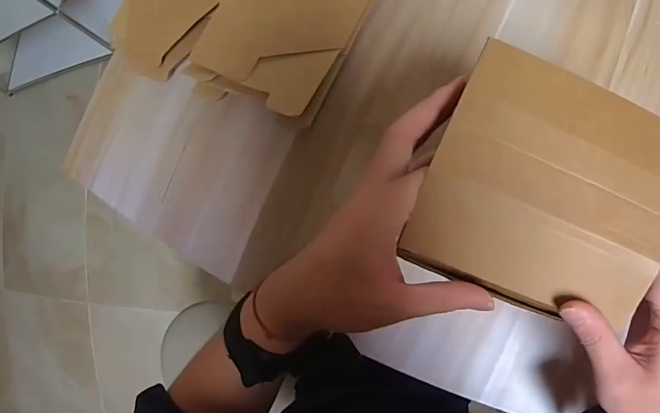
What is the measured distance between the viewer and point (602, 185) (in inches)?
8.63

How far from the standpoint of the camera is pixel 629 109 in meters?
0.220

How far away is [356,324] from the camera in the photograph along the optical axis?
270 mm

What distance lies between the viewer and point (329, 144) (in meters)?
0.438

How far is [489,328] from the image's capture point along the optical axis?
389 millimetres

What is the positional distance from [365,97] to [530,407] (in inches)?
13.82

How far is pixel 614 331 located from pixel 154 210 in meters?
0.456

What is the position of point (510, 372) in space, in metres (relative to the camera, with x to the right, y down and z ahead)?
(0.165, 0.162, 0.380)

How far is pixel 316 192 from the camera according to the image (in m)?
0.441

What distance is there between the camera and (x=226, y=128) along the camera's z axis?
0.457 meters

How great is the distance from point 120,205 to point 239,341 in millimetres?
276

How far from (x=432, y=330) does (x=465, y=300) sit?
16.5 cm

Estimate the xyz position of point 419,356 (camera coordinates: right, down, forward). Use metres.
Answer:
(0.079, 0.142, 0.398)

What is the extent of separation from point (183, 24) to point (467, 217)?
0.367 meters

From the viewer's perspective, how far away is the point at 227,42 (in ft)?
1.399

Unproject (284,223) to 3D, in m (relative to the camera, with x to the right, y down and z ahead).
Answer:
(-0.046, 0.017, 0.446)

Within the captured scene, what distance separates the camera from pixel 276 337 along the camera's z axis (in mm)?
292
